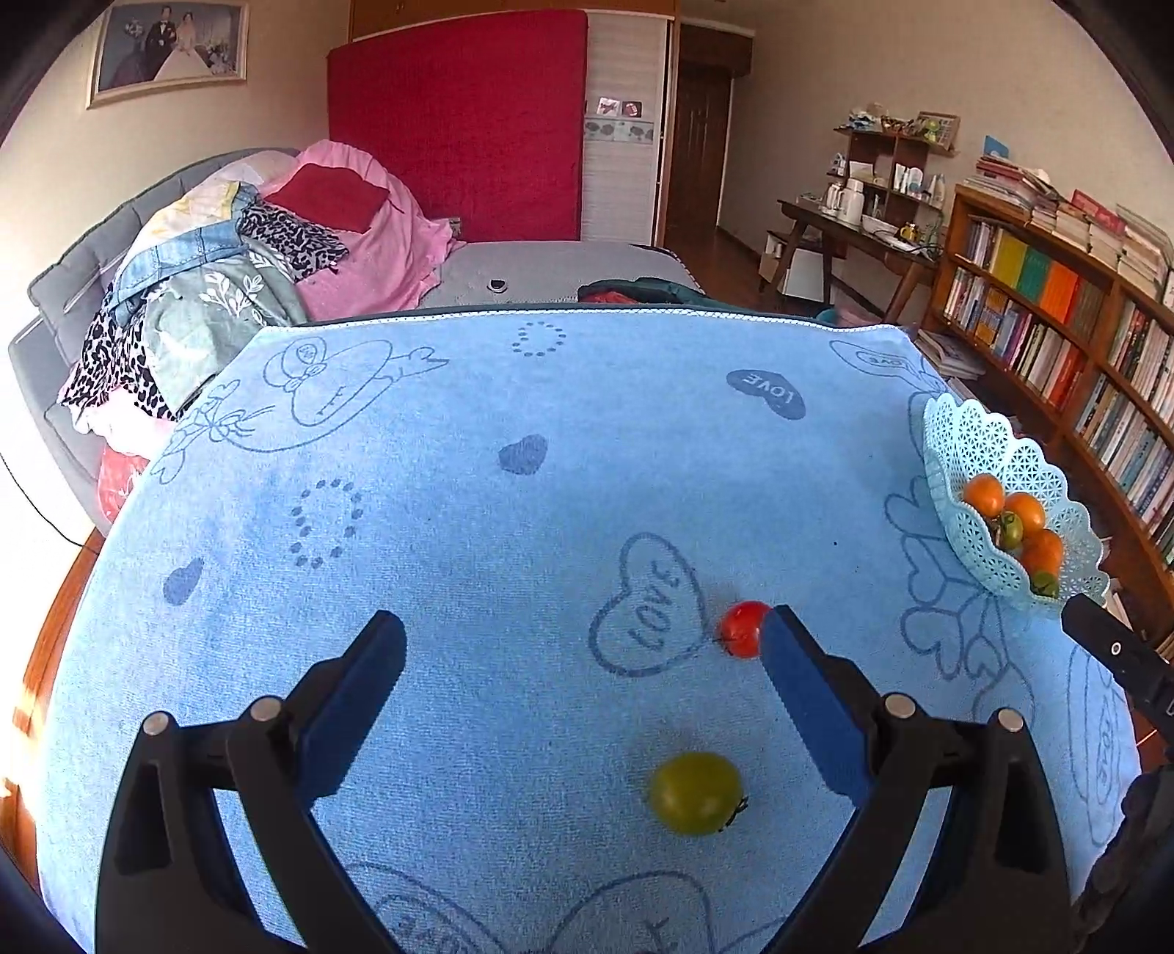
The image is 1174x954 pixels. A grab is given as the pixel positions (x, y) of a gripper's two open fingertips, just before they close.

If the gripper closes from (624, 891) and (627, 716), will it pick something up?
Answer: No

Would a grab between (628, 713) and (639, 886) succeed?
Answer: No

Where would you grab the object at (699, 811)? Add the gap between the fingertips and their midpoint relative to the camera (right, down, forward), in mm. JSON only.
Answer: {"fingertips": [[671, 734], [707, 859]], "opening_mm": 58, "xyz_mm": [42, 123, 144]}

